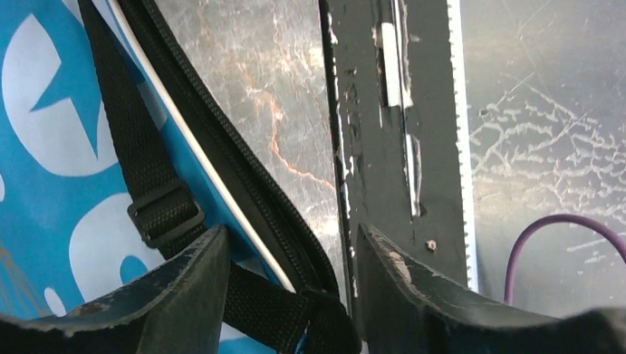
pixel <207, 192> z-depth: 143 mm
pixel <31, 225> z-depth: 180 mm
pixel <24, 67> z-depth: 176 mm
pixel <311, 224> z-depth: 321 mm
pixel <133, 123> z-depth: 155 mm
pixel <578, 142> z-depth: 409 mm
